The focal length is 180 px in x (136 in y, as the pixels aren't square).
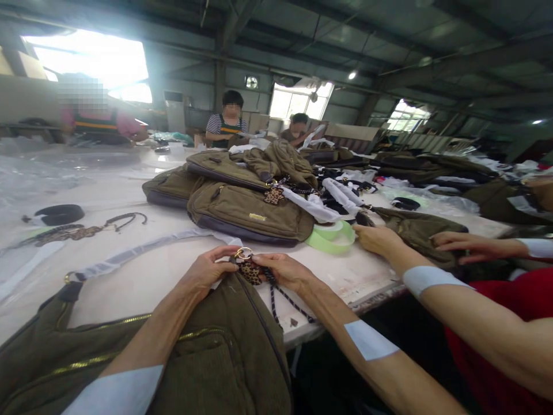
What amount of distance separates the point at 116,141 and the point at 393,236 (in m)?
1.754

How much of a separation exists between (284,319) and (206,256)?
187mm

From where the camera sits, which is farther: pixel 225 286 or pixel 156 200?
pixel 156 200

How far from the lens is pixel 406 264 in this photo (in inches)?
17.30

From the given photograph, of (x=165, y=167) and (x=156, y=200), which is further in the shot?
(x=165, y=167)

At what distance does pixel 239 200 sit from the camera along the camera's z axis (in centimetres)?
43.6

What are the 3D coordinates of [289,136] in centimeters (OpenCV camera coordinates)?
(12.8, -110.3, 213.5)

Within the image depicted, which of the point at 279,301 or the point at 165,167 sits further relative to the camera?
the point at 165,167

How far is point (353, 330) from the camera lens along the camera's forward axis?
0.277m

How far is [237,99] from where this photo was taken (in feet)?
5.217

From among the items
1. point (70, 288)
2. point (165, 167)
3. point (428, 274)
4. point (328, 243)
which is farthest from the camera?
point (165, 167)

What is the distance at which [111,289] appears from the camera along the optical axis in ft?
0.914

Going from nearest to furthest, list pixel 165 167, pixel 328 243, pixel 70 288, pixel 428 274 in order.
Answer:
pixel 70 288 → pixel 428 274 → pixel 328 243 → pixel 165 167

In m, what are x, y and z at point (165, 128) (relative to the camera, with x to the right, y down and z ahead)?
(-3.849, -3.624, 5.671)

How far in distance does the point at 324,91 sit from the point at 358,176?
25.979 ft

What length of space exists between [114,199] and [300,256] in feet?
2.132

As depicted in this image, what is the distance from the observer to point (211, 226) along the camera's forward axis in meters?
0.402

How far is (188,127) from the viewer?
602.4 cm

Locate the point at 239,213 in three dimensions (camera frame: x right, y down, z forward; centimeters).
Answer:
(-9.2, 2.1, 42.8)

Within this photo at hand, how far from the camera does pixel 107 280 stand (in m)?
0.290

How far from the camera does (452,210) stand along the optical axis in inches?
34.54

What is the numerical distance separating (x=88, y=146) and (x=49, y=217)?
105.2 cm

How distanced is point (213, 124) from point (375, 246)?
72.96 inches
